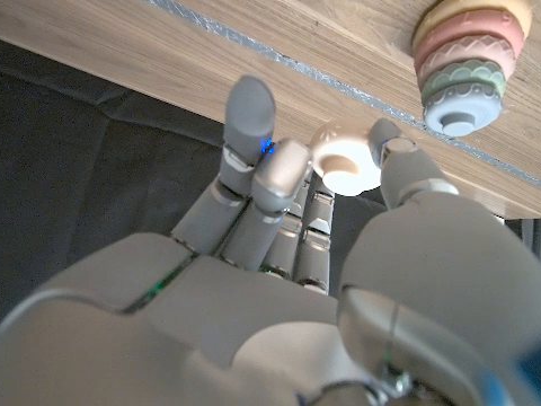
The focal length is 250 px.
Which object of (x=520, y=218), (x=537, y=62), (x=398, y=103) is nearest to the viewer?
(x=537, y=62)

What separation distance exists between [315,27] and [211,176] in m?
0.338

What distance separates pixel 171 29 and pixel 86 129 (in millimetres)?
271

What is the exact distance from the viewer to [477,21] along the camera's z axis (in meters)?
0.188

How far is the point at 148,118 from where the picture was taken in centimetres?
52.3

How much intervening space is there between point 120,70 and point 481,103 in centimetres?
52.4

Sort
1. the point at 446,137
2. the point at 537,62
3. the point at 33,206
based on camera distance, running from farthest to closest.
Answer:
the point at 33,206, the point at 446,137, the point at 537,62

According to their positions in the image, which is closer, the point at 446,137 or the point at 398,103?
the point at 398,103

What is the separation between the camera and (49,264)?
1.495 ft

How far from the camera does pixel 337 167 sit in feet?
0.430

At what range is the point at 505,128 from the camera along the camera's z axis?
1.091 ft

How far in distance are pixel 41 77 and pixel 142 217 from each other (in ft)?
0.897

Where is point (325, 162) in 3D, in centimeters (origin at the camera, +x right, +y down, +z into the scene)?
(3.0, -2.0, 13.4)

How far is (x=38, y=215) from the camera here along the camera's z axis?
1.517 ft

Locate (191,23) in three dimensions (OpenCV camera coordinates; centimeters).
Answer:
(-9.2, -19.7, 31.9)

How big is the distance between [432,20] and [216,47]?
252 mm

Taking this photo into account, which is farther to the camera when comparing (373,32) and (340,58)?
(340,58)

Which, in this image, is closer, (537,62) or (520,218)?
(537,62)

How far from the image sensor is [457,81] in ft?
0.639

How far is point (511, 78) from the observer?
258 mm

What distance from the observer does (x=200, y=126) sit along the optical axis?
54.6cm

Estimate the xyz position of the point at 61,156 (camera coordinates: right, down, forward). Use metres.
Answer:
(-0.359, -0.074, 0.482)

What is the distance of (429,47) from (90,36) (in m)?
0.445
